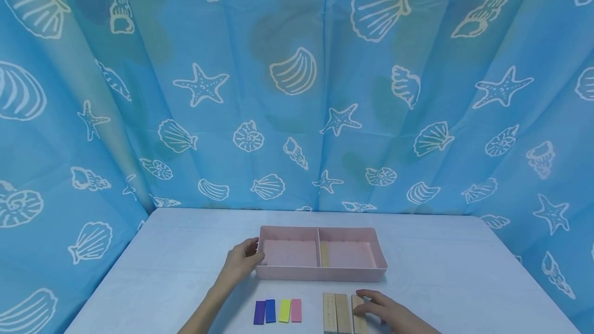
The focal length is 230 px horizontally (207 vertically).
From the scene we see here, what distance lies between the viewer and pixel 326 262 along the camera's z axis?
549mm

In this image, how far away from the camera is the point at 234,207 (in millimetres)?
706

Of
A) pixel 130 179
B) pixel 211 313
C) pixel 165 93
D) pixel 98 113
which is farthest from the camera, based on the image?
pixel 130 179

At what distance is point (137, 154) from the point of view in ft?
1.995

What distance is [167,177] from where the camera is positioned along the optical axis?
63.4 cm

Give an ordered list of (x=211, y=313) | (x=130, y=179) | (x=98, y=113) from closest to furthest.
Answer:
(x=211, y=313), (x=98, y=113), (x=130, y=179)

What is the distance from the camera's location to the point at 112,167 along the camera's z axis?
0.555 meters

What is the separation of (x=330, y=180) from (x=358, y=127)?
0.618ft

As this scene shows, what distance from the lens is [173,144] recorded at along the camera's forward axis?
0.557 meters

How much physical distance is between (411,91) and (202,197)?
613 mm

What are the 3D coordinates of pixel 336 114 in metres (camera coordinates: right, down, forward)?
(0.098, -0.130, 0.508)

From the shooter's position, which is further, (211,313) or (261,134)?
(261,134)

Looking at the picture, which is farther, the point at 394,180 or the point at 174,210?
the point at 174,210

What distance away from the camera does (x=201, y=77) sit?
1.482 feet

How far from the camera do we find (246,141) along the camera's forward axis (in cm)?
55.7

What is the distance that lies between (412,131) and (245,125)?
1.245 ft

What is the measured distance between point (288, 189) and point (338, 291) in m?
0.302

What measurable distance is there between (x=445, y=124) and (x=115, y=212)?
0.805 m

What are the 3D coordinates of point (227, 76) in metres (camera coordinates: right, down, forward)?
(-0.128, -0.202, 0.458)

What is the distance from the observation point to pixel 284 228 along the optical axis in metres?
0.610

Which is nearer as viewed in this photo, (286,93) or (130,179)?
(286,93)

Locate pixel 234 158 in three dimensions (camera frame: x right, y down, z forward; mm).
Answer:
(-146, -26, 588)

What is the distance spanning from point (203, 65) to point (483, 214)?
0.889 meters
